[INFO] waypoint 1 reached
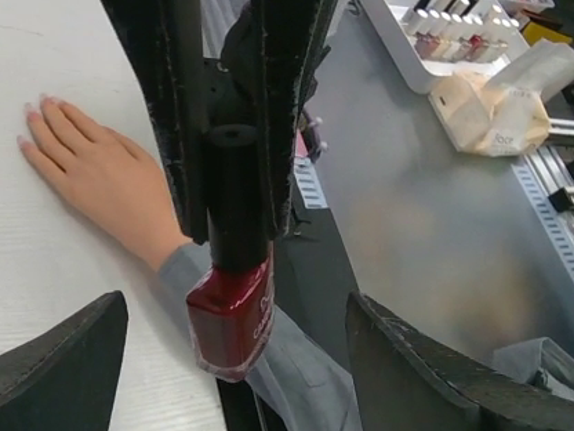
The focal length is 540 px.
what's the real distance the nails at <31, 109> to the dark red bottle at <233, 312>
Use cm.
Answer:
around 43.3 centimeters
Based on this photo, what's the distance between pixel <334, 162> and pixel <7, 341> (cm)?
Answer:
around 39.3 centimeters
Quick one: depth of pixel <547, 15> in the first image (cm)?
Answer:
around 277.0 centimeters
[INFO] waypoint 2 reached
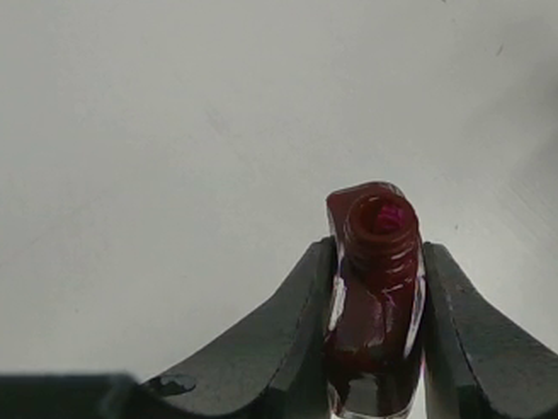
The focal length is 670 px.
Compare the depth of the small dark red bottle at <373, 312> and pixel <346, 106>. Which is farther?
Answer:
pixel <346, 106>
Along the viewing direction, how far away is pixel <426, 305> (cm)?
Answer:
around 11.2 centimeters
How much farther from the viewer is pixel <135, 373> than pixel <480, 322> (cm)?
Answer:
around 37.3 centimeters
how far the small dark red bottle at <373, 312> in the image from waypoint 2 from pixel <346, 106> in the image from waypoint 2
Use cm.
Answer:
around 41.6 centimeters
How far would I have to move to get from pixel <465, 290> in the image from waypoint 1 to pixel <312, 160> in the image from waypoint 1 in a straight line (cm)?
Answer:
around 22.2 centimeters
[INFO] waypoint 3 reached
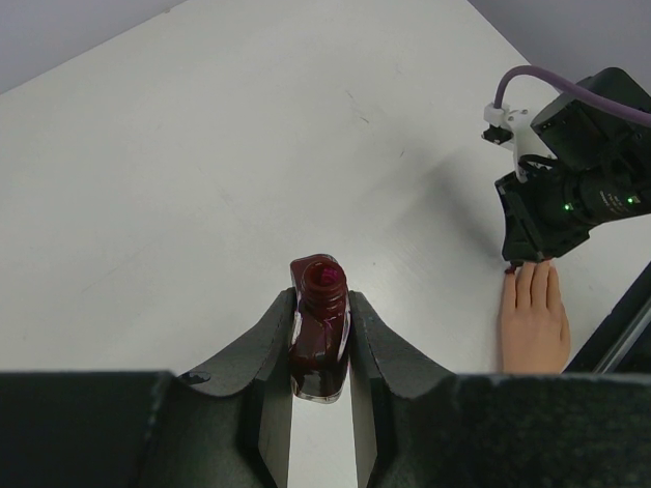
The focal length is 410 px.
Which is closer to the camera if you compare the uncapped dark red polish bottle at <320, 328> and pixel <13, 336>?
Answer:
the uncapped dark red polish bottle at <320, 328>
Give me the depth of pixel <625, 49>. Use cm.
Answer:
around 57.6 centimeters
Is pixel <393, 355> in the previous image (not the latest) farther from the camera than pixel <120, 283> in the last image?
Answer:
no
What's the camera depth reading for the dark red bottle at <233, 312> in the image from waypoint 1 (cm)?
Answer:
around 13.5 centimeters
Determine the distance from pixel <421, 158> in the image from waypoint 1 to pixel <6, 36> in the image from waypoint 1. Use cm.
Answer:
around 49.3 centimeters
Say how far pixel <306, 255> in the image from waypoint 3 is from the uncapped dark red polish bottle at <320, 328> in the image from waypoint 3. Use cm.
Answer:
around 37.0 centimeters
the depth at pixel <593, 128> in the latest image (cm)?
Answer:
around 31.0 centimeters
